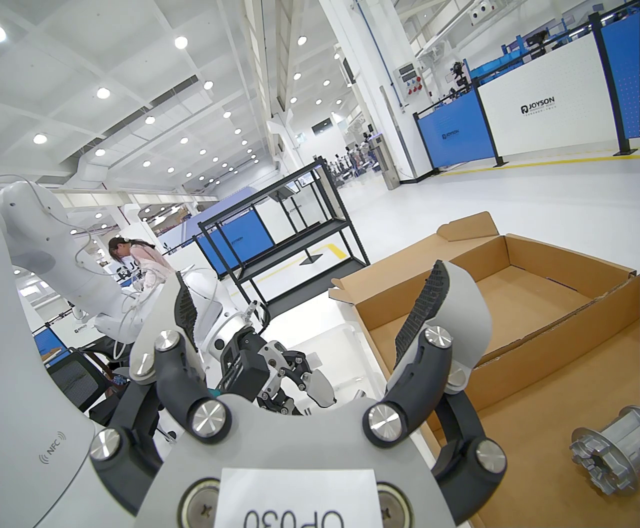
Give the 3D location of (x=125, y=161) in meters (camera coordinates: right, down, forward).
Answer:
(-3.869, -2.077, 5.099)

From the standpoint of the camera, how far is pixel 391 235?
111.82 inches

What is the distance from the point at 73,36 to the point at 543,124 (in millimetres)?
5444

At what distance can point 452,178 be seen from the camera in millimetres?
3670

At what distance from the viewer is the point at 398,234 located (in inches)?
108.17

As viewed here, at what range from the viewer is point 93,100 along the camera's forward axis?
352.0 cm

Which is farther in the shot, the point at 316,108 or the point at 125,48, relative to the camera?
the point at 316,108

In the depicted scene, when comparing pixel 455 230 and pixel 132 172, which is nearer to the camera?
pixel 455 230

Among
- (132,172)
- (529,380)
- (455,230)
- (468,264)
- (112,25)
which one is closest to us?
(529,380)

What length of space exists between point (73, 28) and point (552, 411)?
15.021 ft

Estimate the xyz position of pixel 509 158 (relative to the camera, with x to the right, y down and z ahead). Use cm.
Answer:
(279.7, -138.0, 316.4)

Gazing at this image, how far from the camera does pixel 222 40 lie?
3.729 m

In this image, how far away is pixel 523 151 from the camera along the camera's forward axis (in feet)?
9.335

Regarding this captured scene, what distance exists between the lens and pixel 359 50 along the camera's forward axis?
11.329 feet

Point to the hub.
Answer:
[606,463]

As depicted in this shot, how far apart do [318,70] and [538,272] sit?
6669mm

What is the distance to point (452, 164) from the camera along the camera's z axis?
388.2cm

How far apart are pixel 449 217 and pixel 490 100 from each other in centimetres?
180.5
